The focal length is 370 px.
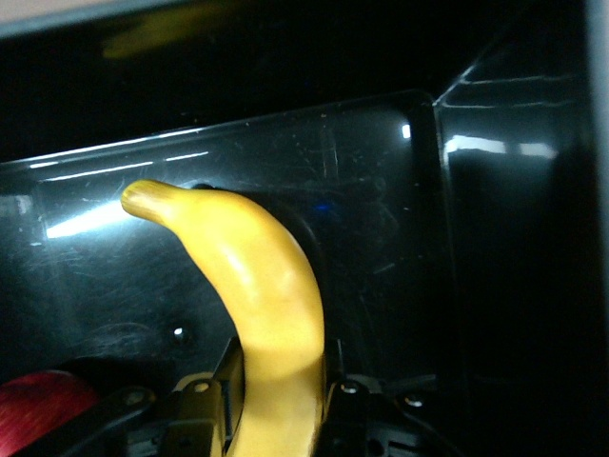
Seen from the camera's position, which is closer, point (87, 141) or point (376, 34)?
point (376, 34)

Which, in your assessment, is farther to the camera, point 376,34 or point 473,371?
point 473,371

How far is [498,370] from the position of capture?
16.9cm

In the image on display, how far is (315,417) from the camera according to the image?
5.48 inches

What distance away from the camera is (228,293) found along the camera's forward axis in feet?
0.468

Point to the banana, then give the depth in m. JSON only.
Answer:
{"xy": [256, 276], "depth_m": 0.138}

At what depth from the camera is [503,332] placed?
0.520ft

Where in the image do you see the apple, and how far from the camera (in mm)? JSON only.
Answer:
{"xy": [43, 409], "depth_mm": 168}

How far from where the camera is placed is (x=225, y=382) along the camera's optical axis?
12.5cm

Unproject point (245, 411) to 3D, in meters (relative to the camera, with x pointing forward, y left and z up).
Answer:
(0.139, 0.024, -0.068)

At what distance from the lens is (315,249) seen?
0.189 m

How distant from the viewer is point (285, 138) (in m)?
0.184

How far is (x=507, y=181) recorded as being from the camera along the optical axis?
135 mm

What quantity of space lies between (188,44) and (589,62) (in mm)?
108

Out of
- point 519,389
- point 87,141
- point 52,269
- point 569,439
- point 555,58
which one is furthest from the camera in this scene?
point 52,269

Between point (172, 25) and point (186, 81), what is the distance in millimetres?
37

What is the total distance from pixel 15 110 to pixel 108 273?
94mm

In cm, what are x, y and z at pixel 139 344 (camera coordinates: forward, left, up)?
(20.4, 9.4, -6.2)

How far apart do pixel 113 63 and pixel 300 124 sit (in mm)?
90
